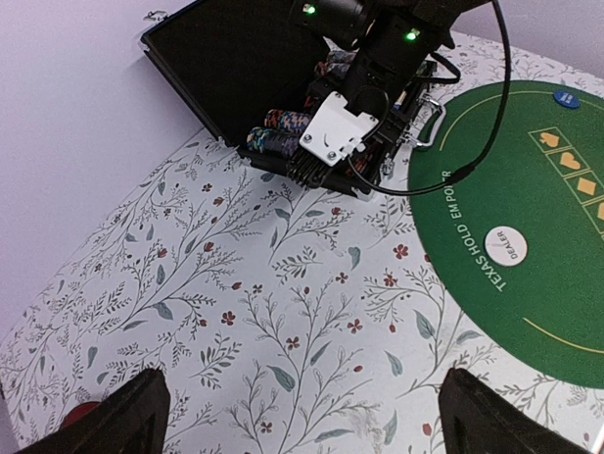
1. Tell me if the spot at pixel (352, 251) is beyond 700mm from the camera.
no
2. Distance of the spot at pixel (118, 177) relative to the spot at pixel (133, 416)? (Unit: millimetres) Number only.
520
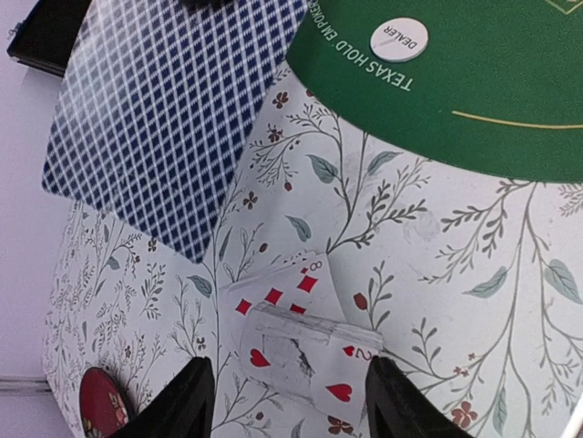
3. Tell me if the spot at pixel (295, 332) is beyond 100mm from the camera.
yes
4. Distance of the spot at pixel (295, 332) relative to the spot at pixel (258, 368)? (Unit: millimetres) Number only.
38
